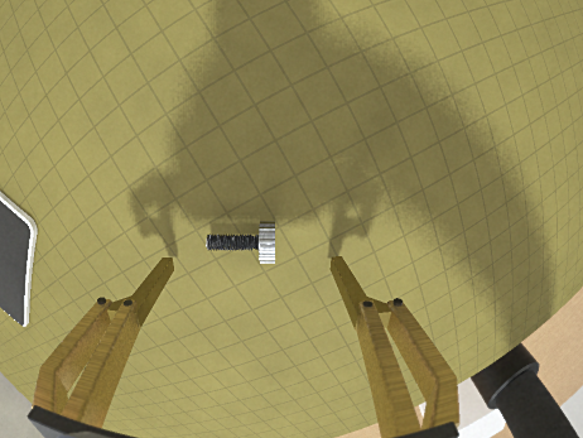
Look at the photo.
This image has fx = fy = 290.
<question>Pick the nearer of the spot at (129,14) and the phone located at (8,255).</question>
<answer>The spot at (129,14).</answer>
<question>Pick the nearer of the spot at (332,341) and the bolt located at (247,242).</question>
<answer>The bolt located at (247,242).</answer>
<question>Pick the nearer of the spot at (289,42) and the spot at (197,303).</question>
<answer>The spot at (289,42).</answer>
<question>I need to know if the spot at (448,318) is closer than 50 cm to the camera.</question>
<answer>Yes.</answer>
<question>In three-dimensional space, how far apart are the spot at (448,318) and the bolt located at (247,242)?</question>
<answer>~18.5 cm.</answer>
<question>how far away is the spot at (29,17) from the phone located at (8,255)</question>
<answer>~20.1 cm.</answer>
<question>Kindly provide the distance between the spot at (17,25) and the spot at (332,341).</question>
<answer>~35.6 cm.</answer>
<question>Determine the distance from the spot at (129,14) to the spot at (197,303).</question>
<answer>~20.1 cm.</answer>
